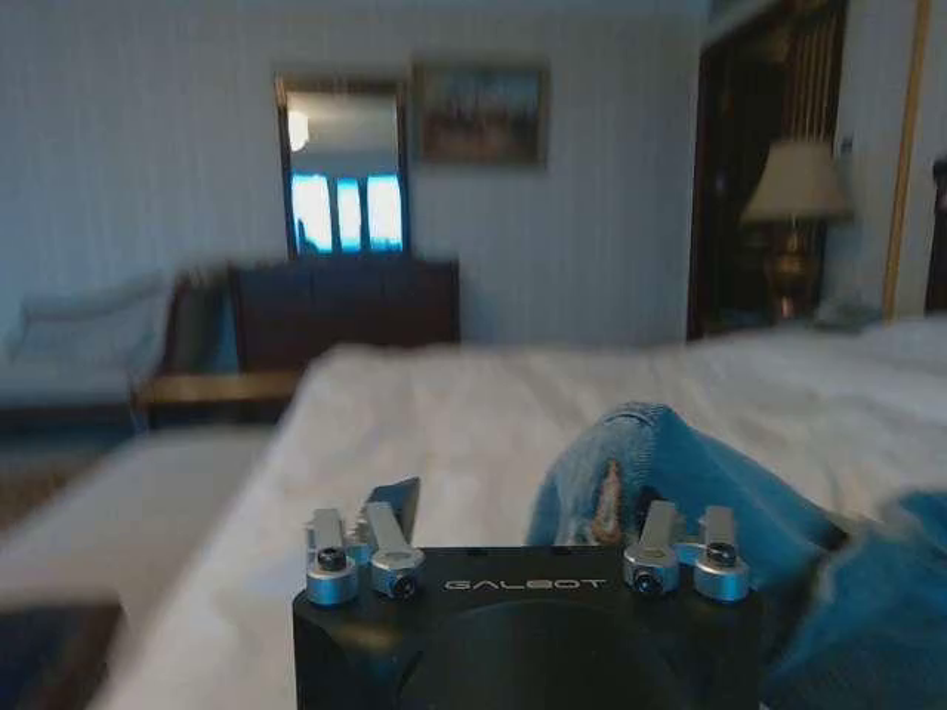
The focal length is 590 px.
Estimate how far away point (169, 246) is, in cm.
327.9
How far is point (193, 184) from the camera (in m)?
3.243
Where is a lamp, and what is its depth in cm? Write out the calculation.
Location: (796, 191)
Edges: (768, 282), (826, 143)
Size in the image = √((826 - 768)² + (282 - 143)²) = 151 px
Physical size ≈ 58.9 cm
Distance = focal length · physical size / size in the image = 590 · 58.9 / 151 = 230.1 cm
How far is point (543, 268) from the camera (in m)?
3.649
